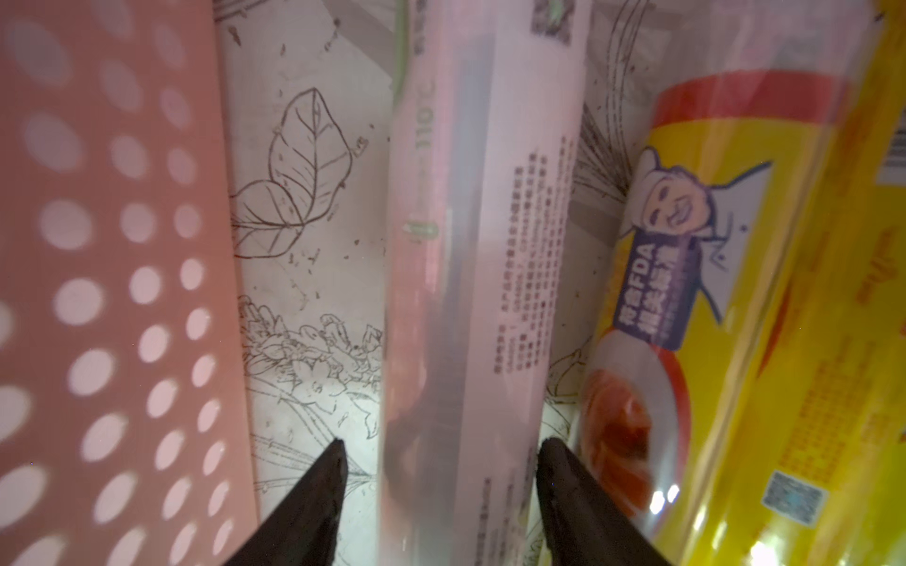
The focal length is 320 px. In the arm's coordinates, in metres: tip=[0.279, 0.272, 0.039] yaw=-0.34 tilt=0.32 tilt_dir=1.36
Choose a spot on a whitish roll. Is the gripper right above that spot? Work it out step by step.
Whitish roll: pixel (481, 245)
Going straight down, the gripper lands at: (447, 459)
Offset right in the picture ≈ 0.007 m
Offset up in the picture ≈ 0.060 m
Picture right, in the arm's axes = (cos(yaw), sin(yaw)) = (cos(-0.34), sin(-0.34)) = (0.943, -0.333)
Picture up, in the arm's axes = (-sin(yaw), cos(yaw)) = (0.333, 0.943)
Move = offset right × picture right + offset up × picture up = 0.007 × (0.943, -0.333) + 0.060 × (0.333, 0.943) = (0.027, 0.054) m
Goal = tip + move = (0.279, 0.272) + (0.027, 0.054) = (0.306, 0.326) m
Length of the move = √(0.027² + 0.054²) = 0.060 m
Lined up (within 0.02 m)? 0.060 ≥ 0.02, so no
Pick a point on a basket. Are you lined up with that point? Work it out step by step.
Basket: pixel (98, 245)
Going straight down, the gripper lands at: (447, 459)
Offset right in the picture ≈ -0.075 m
Offset up in the picture ≈ 0.059 m
Picture right, in the arm's axes = (cos(yaw), sin(yaw)) = (cos(-0.34), sin(-0.34)) = (0.943, -0.333)
Picture up, in the arm's axes = (-sin(yaw), cos(yaw)) = (0.333, 0.943)
Move = offset right × picture right + offset up × picture up = -0.075 × (0.943, -0.333) + 0.059 × (0.333, 0.943) = (-0.051, 0.081) m
Goal = tip + move = (0.279, 0.272) + (-0.051, 0.081) = (0.228, 0.353) m
Length of the move = √((-0.051)² + 0.081²) = 0.096 m
Lined up (within 0.02 m)? 0.096 ≥ 0.02, so no
